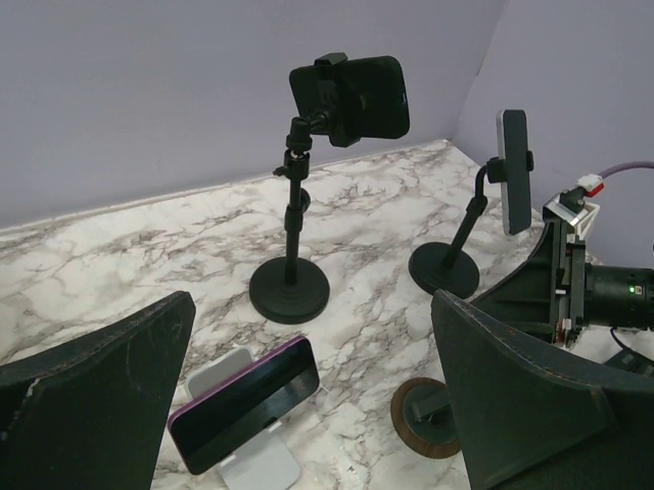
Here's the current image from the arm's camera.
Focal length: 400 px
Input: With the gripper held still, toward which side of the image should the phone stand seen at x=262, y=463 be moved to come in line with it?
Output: right
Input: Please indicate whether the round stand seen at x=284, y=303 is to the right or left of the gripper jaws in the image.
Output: left
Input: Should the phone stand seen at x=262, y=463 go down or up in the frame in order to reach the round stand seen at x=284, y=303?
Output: up
